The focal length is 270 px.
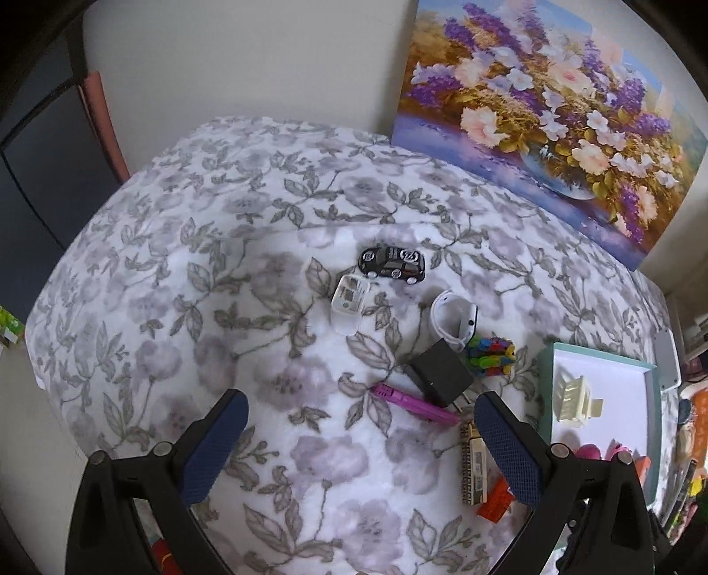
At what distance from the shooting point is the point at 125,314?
0.814 ft

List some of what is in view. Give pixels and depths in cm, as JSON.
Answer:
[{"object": "desk", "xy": [186, 274], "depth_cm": 27.9}, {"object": "black toy car", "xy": [392, 263], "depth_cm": 27.7}]

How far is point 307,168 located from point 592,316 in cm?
49.5

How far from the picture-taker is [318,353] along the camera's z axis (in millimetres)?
250

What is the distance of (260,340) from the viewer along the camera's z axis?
251 millimetres

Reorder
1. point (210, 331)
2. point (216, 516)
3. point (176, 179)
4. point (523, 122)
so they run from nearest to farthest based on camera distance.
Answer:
point (216, 516)
point (210, 331)
point (523, 122)
point (176, 179)

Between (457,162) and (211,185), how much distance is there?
42.1cm

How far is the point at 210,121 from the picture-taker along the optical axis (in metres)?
0.490

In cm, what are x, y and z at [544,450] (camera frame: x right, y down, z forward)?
(5.9, 4.5, 6.4)

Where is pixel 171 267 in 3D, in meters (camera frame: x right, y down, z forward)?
(-0.236, -0.055, 0.282)

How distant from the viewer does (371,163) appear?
39.7 centimetres

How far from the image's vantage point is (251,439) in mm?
207

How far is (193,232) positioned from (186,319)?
0.134 metres

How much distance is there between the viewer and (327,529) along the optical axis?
17.5 centimetres

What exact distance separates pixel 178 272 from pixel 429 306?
30.0 cm

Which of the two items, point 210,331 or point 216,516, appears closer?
point 216,516

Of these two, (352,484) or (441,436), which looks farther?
(441,436)

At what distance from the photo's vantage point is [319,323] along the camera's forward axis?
264mm
